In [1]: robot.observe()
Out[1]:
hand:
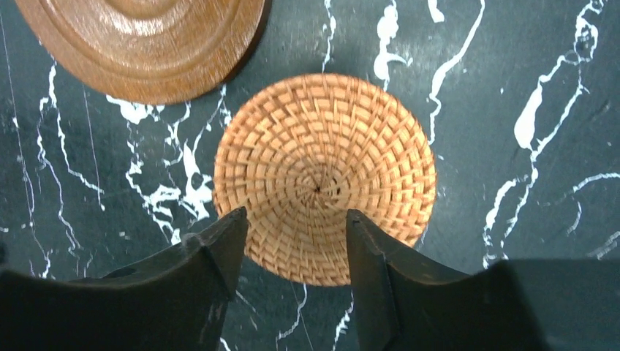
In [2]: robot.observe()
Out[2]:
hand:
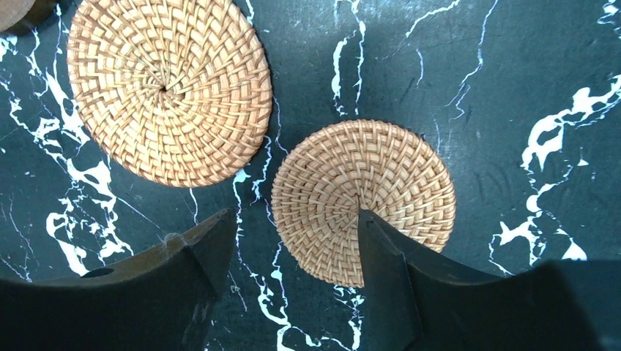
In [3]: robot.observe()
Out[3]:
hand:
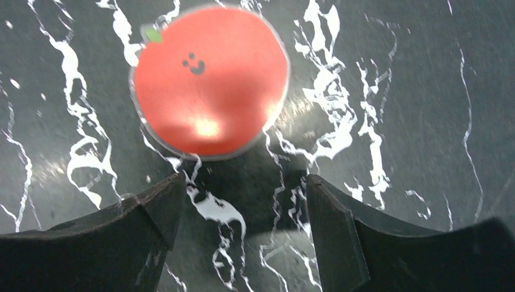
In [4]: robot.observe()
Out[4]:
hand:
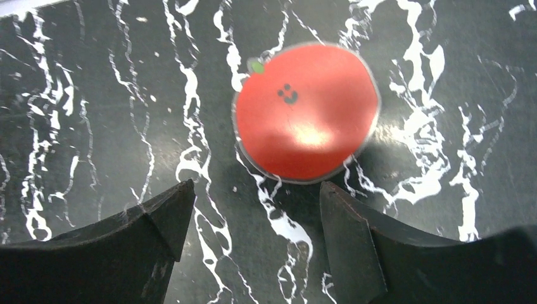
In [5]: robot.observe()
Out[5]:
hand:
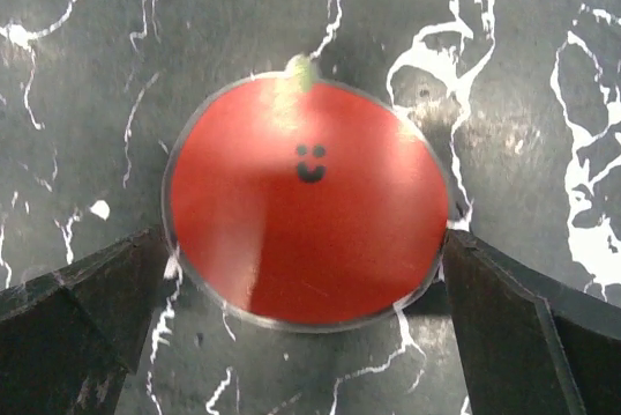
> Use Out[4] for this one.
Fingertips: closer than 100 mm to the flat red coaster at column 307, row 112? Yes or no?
yes
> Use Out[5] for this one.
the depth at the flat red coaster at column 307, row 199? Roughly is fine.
roughly 146 mm
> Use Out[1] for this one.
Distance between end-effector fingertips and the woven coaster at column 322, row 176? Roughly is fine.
roughly 23 mm
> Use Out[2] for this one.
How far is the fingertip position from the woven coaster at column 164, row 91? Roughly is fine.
roughly 92 mm
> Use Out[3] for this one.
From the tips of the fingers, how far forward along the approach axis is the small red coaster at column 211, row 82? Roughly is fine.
roughly 41 mm
